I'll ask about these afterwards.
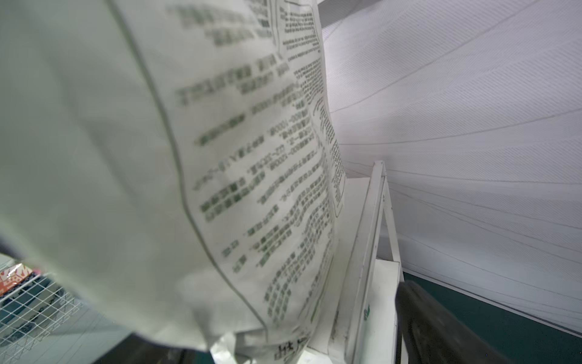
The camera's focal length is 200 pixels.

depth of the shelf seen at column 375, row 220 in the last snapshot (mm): 205
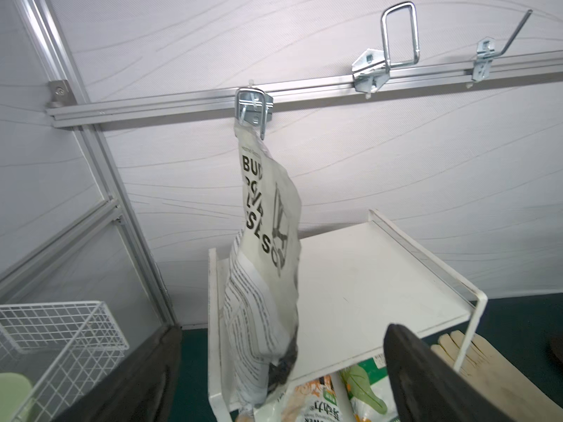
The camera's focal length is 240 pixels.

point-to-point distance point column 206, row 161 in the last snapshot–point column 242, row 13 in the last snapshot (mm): 247
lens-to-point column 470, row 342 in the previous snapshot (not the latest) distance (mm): 61
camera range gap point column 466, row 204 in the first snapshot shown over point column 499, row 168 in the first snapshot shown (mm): 55
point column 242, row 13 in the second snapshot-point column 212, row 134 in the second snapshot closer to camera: point column 242, row 13 in the second snapshot
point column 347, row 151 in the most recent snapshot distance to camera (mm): 479
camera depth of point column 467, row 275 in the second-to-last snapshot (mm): 428
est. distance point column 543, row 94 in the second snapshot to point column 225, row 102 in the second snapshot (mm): 597
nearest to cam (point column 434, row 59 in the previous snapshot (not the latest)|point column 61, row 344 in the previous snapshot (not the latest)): point column 434, row 59 in the previous snapshot (not the latest)
